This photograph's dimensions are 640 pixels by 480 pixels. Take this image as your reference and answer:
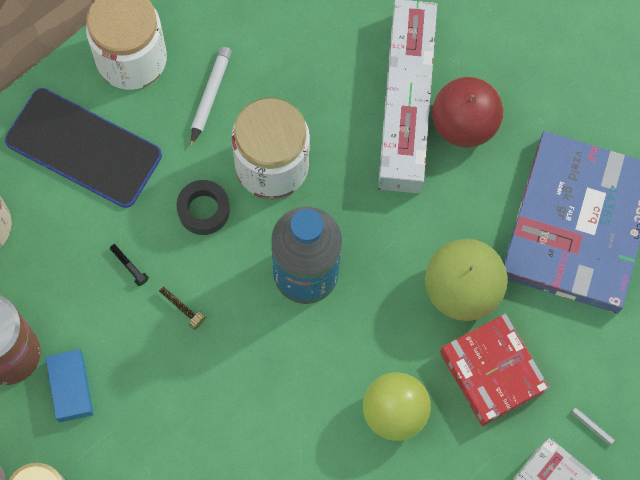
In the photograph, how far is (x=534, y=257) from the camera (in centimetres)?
147.5

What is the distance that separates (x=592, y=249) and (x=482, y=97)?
0.631ft

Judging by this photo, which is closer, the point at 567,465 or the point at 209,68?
the point at 567,465

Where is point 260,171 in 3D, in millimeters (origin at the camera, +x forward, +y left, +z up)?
(1434, 59, 68)

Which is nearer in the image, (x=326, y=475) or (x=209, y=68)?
(x=326, y=475)

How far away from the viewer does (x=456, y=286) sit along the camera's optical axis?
4.646 feet

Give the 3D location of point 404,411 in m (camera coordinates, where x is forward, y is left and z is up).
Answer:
(1.387, -0.081, -0.165)

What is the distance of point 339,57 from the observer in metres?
1.56

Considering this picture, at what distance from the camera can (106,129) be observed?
5.009 ft

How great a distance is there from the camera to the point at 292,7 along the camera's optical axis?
1581mm

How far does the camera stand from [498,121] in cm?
149.2

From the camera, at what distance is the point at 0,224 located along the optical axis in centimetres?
145.4

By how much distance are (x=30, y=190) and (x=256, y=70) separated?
0.27 m

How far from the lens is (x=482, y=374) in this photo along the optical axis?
143.7 centimetres

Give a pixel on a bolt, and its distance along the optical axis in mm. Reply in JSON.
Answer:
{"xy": [184, 309], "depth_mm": 1466}

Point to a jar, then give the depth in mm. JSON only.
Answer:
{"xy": [126, 42], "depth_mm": 1457}

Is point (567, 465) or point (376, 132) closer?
point (567, 465)

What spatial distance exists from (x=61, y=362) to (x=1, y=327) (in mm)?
109

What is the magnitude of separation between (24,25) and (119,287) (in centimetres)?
104.3
